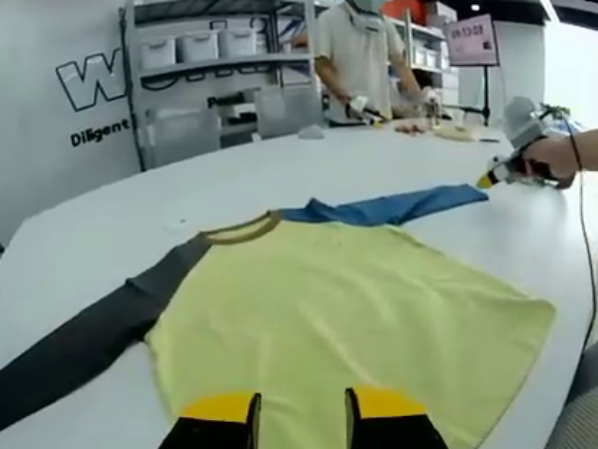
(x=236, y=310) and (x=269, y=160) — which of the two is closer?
(x=236, y=310)

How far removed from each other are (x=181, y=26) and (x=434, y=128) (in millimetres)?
2337

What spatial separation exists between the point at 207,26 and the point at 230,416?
3084 mm

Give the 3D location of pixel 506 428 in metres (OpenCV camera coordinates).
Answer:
(0.157, 0.145, 0.148)

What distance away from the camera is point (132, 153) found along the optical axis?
2315mm

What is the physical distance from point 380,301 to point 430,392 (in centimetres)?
11.5

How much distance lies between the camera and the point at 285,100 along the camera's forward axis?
2354 mm

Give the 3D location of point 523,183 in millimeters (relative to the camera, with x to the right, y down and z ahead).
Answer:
(578, -121, 627)

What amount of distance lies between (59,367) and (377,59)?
1689 mm

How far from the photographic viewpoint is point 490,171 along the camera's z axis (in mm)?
459

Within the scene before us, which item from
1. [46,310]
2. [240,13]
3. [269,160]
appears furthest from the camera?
[240,13]

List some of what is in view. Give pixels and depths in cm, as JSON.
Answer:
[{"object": "long-sleeved shirt", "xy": [344, 318], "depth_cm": 27.7}]

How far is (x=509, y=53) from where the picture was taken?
3719 mm

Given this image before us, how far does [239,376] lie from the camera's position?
223 millimetres

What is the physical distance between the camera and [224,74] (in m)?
2.624

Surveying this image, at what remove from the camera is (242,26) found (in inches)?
100.46

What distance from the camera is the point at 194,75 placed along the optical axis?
2.447 m

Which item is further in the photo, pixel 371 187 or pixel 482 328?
pixel 371 187
